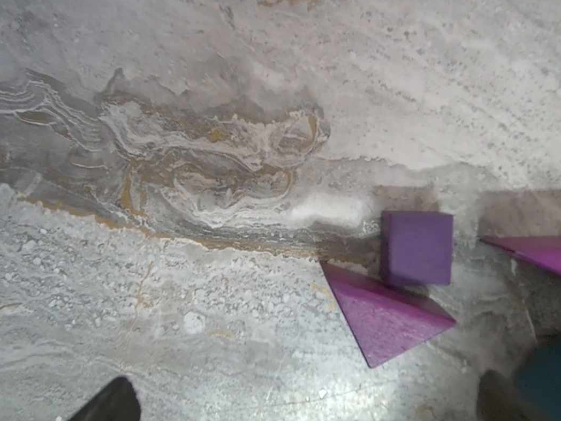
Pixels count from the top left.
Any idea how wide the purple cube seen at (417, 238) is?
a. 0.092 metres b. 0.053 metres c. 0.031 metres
c

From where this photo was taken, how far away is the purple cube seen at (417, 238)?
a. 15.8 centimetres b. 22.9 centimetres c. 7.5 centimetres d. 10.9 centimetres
a

